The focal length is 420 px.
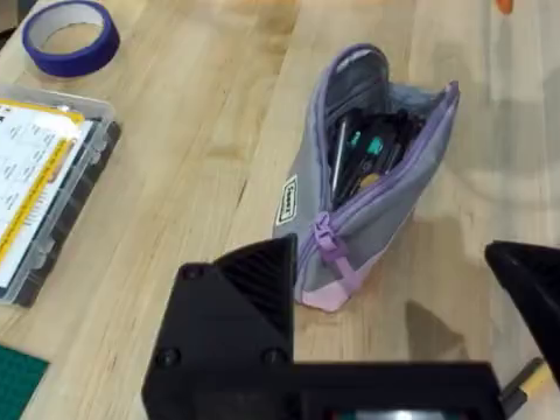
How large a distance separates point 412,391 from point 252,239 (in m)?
0.291

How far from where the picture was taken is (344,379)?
94 millimetres

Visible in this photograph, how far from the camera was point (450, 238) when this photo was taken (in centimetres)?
37.2

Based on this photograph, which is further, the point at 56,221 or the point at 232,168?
the point at 232,168

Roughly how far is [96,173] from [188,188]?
0.087 meters

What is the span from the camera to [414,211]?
1.264 ft

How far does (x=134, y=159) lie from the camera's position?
0.418m

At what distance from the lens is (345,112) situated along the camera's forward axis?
388 mm

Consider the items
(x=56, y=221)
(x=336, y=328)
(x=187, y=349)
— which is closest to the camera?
(x=187, y=349)

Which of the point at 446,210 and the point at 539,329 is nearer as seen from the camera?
the point at 539,329

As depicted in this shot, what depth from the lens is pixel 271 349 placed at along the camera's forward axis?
11.2 cm

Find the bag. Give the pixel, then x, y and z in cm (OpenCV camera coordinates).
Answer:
(376, 152), at (9.0, -5.4, 39.3)

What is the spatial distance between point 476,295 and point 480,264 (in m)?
0.029

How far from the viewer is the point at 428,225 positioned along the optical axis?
0.379m

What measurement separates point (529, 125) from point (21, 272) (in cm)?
48.4

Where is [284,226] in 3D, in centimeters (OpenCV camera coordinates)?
(0.3, 1.3, 32.6)

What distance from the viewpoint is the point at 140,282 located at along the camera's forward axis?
0.360 metres

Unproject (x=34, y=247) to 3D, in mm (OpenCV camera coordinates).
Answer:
(-194, 30, 344)
